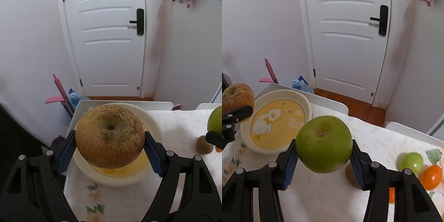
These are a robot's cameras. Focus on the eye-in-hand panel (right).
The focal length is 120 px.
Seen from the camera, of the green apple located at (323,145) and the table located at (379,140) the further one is the table.
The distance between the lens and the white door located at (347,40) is 916 mm.
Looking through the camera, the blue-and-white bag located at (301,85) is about 899 mm away.
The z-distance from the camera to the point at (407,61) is 748 mm.
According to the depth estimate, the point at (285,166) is 67 mm from the camera.
